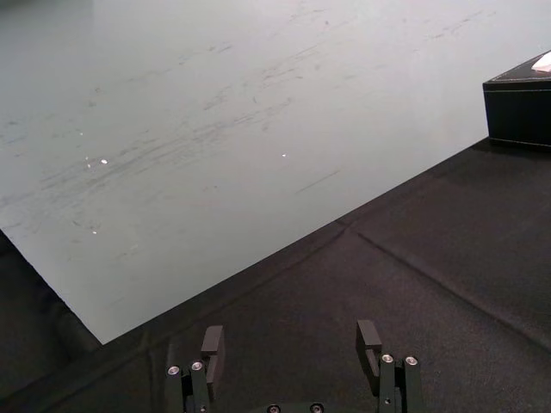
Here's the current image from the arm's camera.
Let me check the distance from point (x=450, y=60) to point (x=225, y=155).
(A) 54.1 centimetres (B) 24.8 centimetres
A

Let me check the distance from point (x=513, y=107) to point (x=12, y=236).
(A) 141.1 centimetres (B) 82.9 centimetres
B

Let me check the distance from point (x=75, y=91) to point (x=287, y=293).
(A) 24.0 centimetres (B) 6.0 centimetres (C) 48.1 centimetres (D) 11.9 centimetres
C

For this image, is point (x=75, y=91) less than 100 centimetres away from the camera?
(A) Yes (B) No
A

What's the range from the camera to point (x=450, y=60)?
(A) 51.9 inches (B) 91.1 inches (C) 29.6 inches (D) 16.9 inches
C

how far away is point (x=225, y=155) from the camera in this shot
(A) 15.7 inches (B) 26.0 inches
B

